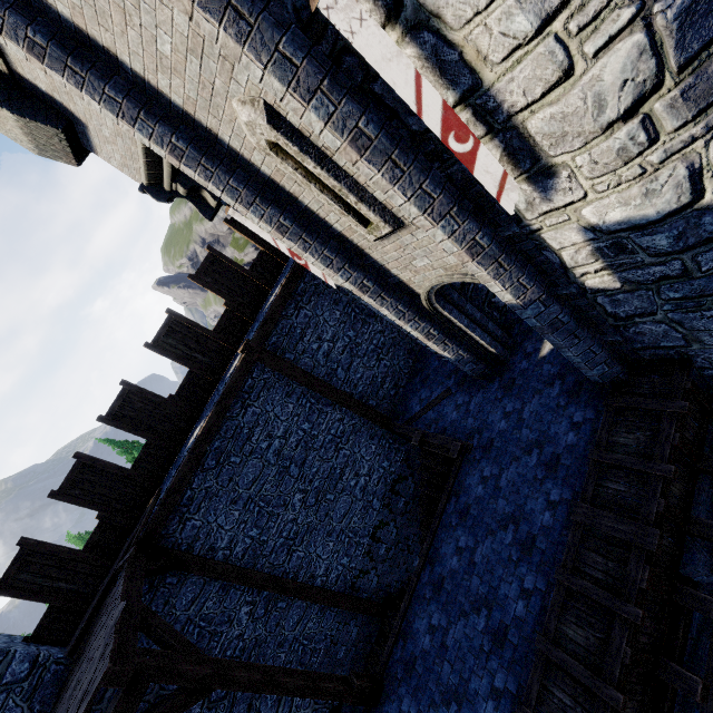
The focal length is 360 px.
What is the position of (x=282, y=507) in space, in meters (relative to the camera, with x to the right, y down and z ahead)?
(-2.01, 4.09, 9.66)

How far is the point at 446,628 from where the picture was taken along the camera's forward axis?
262 inches

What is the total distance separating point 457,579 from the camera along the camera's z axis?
6945mm

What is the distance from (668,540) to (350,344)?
25.8ft

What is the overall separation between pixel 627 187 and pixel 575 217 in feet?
2.02

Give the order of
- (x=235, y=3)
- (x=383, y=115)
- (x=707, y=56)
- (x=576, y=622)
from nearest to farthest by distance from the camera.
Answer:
(x=707, y=56), (x=235, y=3), (x=383, y=115), (x=576, y=622)

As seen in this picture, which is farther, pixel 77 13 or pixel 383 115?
pixel 77 13

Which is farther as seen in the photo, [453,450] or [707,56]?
[453,450]

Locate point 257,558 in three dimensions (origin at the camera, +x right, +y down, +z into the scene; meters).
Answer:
(-2.58, 5.30, 9.34)

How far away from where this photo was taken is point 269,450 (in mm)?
9492

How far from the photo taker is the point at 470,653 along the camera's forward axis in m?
6.11

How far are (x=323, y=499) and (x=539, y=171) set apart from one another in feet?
30.5

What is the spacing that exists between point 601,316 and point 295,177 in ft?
17.2

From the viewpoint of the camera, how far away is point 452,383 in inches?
387

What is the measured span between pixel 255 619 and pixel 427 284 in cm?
949

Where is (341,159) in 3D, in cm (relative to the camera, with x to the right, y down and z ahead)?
(-21, -272, 493)

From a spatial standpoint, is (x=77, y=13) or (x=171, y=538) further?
(x=171, y=538)

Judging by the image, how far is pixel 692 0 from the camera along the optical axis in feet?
8.52

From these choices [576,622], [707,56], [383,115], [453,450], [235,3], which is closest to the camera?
[707,56]

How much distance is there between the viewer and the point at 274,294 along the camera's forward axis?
9656 mm

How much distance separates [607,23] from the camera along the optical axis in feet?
8.87

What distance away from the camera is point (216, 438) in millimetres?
8883

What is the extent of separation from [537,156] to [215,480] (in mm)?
9070
